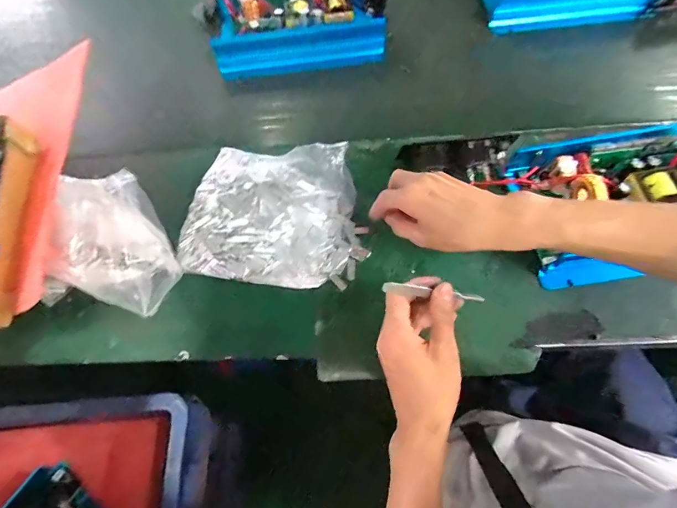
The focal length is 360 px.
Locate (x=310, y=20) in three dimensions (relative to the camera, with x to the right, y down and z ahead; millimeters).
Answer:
(-41, -346, 530)

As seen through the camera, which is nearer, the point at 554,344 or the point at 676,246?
the point at 676,246

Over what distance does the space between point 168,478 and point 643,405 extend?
61.4cm

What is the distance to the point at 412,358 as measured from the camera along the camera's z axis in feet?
1.010

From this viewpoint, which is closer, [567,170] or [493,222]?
[493,222]

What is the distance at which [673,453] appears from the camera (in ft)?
1.337

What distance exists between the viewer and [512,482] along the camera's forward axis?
1.180ft

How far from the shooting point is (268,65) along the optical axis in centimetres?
58.5

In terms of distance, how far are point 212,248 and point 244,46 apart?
35.2 cm

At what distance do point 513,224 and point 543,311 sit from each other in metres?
0.149

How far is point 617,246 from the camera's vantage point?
0.280m

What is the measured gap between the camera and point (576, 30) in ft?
1.939

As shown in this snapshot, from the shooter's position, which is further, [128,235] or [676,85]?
[676,85]

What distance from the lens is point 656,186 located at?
0.378 metres

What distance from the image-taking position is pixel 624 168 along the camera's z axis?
1.312 ft

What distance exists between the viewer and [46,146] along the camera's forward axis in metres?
0.400

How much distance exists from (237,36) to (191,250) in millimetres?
359

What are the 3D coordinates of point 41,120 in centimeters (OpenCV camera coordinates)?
(-34.2, -15.4, 41.3)

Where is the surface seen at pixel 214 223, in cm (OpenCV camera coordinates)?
(-15.0, -3.7, 43.2)

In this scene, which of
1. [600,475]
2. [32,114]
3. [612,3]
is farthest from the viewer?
[612,3]

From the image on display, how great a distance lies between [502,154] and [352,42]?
0.302 metres

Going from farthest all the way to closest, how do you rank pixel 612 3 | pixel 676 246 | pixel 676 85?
pixel 612 3 → pixel 676 85 → pixel 676 246

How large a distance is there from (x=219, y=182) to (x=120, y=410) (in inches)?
13.44
